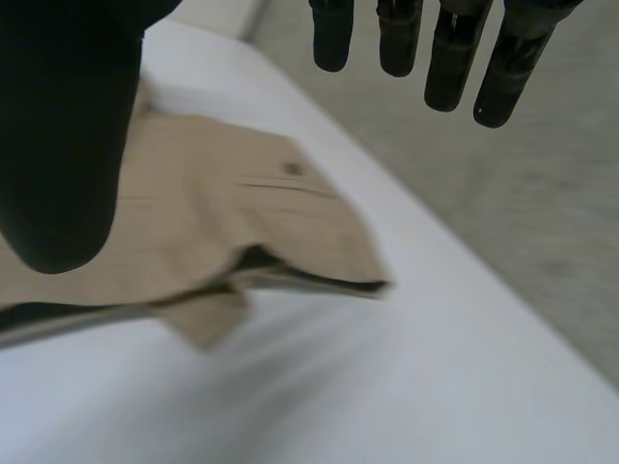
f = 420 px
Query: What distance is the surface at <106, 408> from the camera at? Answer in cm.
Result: 26.1
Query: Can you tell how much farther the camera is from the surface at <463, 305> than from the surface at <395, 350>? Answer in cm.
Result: 12.8
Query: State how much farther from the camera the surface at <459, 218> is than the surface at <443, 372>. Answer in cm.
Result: 25.2
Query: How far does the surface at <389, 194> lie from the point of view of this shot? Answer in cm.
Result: 70.0
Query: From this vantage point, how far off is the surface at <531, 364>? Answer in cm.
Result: 53.0
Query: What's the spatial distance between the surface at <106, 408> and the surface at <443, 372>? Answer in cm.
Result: 32.3
